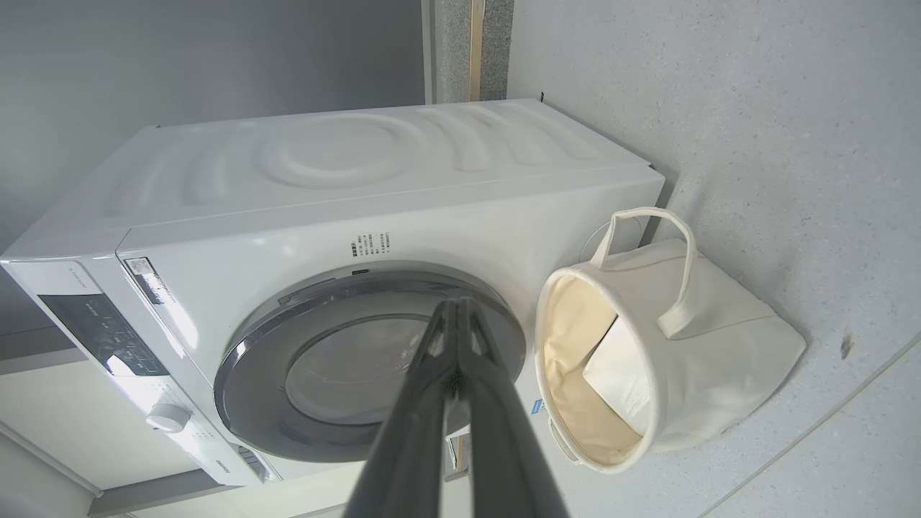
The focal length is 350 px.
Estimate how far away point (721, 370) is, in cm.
38.0
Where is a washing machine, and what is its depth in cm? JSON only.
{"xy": [245, 263], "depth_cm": 43.7}
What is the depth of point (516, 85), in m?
1.09
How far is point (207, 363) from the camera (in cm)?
50.4
